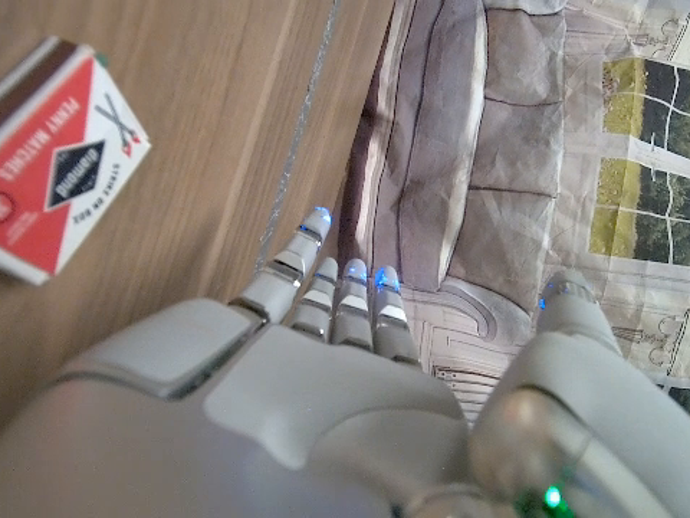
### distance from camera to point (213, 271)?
0.226 meters

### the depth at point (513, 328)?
0.528 meters

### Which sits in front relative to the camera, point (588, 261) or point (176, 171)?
point (176, 171)

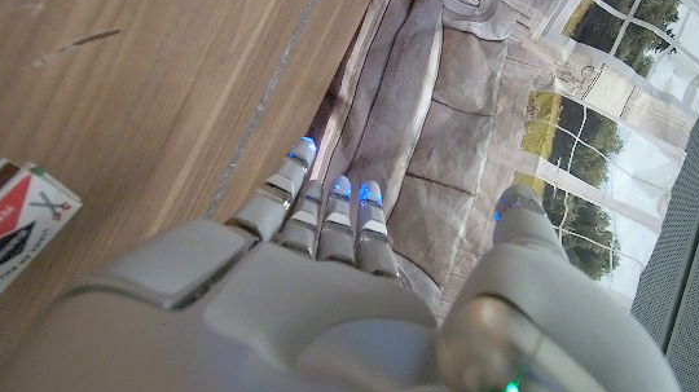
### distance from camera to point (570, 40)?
0.647 meters

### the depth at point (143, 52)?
0.158 meters

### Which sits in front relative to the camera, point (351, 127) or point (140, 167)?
point (140, 167)

